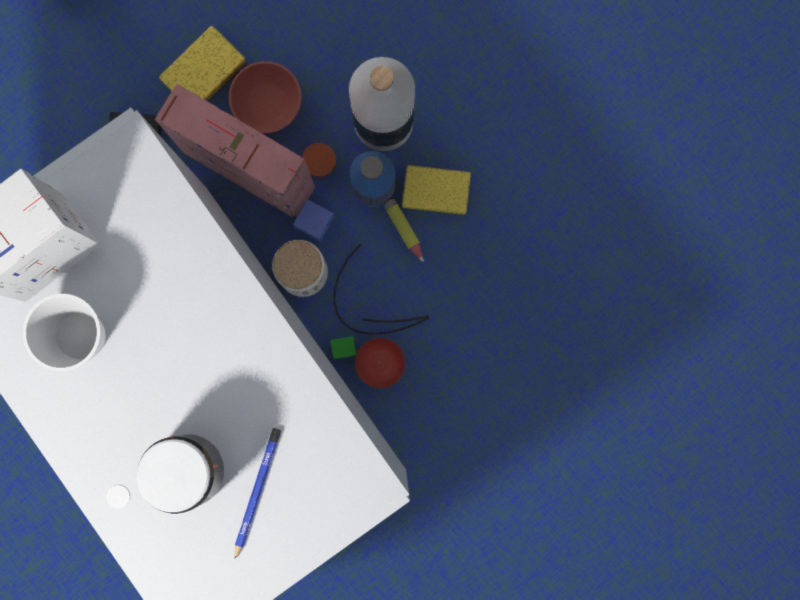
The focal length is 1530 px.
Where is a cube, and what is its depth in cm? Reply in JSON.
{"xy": [313, 220], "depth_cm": 220.5}
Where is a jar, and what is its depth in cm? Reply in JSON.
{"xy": [300, 268], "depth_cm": 211.1}
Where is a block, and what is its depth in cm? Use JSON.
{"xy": [343, 347], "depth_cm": 220.8}
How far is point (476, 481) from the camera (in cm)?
222.4
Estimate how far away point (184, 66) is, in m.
2.234
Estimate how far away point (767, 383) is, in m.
2.235
